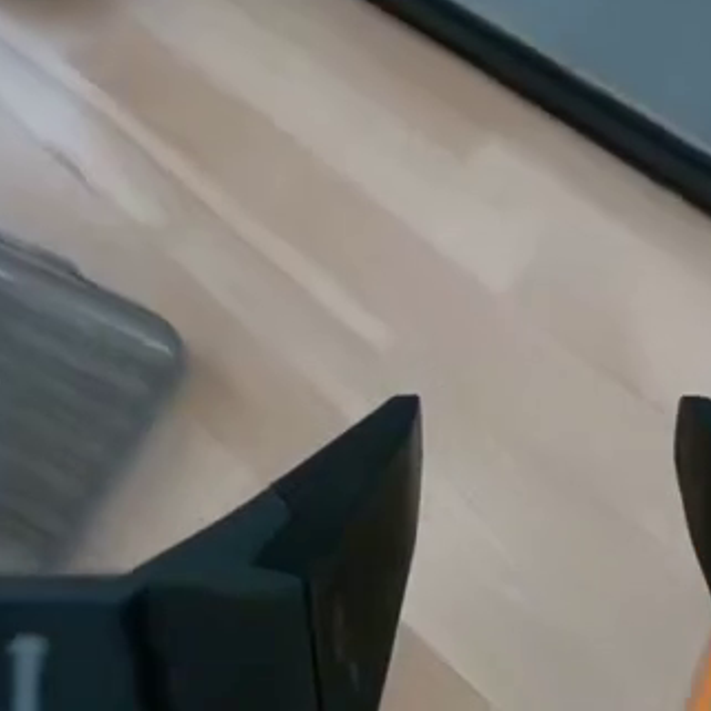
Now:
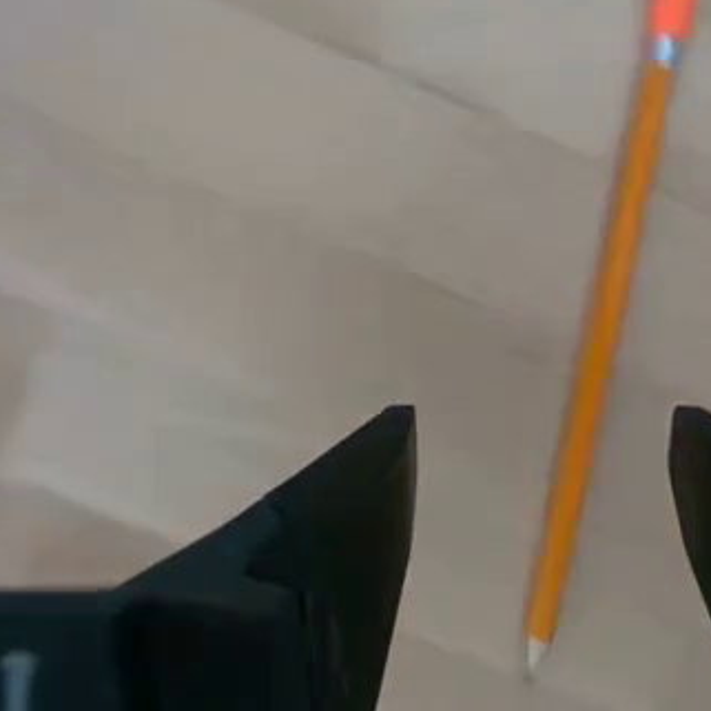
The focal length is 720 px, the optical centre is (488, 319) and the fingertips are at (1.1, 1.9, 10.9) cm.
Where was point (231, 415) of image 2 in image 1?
[502, 574]
